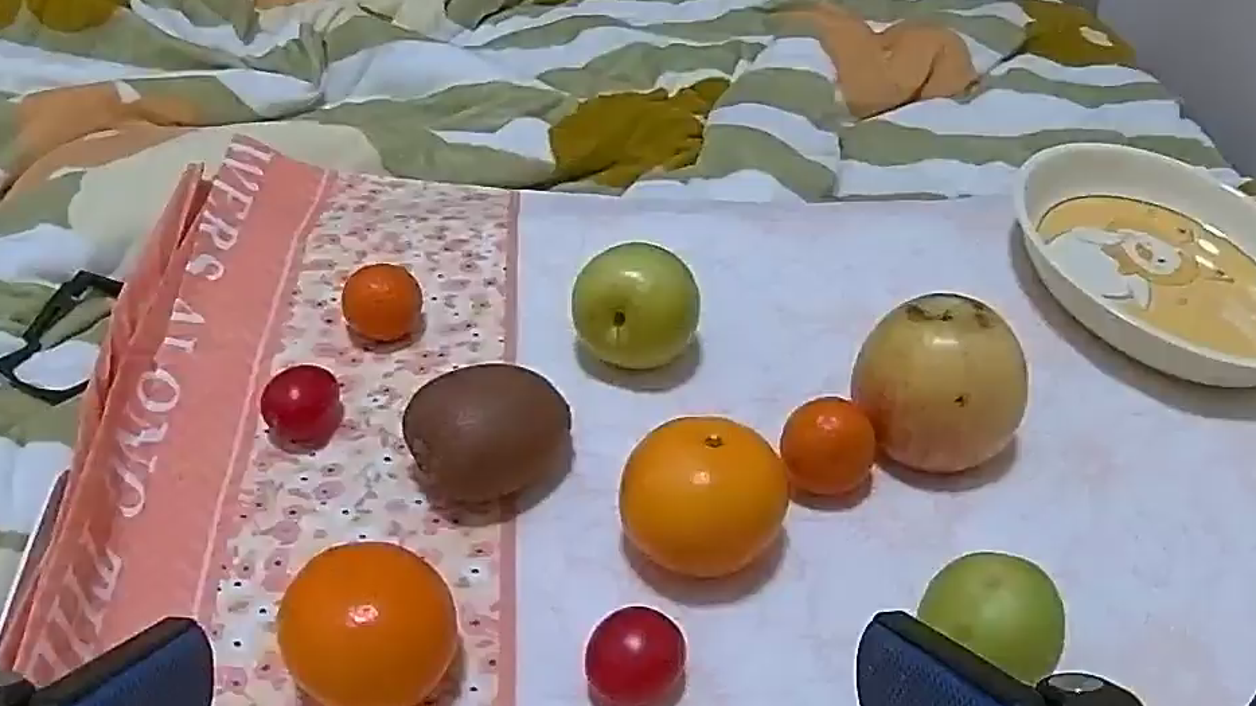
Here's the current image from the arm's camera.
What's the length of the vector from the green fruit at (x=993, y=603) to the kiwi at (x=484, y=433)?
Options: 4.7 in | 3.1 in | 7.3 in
7.3 in
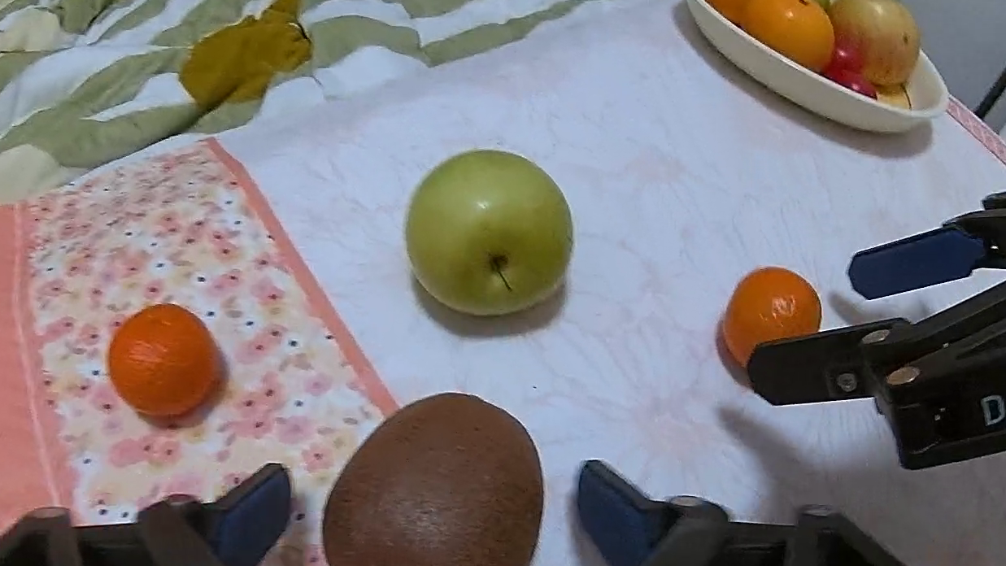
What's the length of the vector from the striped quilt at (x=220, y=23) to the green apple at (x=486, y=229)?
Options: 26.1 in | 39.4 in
26.1 in
